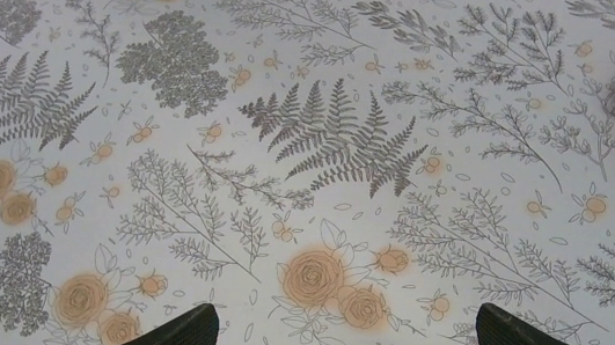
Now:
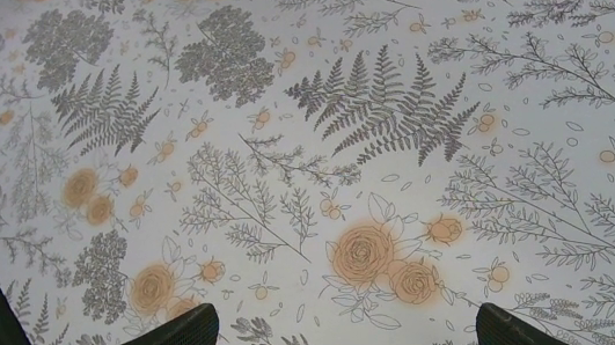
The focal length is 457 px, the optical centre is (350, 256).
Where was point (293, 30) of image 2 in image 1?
[249, 49]
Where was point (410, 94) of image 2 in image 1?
[364, 129]
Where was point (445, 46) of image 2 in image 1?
[397, 89]
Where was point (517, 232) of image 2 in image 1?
[456, 267]
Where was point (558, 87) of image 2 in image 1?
[495, 141]
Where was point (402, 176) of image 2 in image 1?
[354, 206]
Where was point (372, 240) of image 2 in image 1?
[323, 265]
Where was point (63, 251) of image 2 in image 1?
out of view
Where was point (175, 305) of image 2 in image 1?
[108, 318]
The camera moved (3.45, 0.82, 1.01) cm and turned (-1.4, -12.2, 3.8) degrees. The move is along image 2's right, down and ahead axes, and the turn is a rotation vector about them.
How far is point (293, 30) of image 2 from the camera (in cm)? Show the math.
In image 1: (249, 49)
Lens distortion: small
With the camera's turn undone = (249, 49) rotated by (1.4, 12.2, -3.8) degrees = (334, 45)
Parallax in x = 334 - 293 = 41 px
Pixels from centre = 334 - 350 = -16 px
Depth = (focal length * move right - pixels from centre * move ahead) / parallax = (457 * 3.45 - (-16) * 1.01) / 41 = (1576.65 - (-16.16)) / 41 = 1592.81 / 41 = 38.8 cm
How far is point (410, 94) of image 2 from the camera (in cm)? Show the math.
In image 1: (364, 129)
Lens distortion: small
With the camera's turn undone = (364, 129) rotated by (1.4, 12.2, -3.8) degrees = (455, 109)
Parallax in x = 455 - 410 = 45 px
Pixels from centre = 455 - 350 = 105 px
Depth = (focal length * move right - pixels from centre * move ahead) / parallax = (457 * 3.45 - 105 * 1.01) / 45 = (1576.65 - 106.05) / 45 = 1470.6 / 45 = 32.7 cm
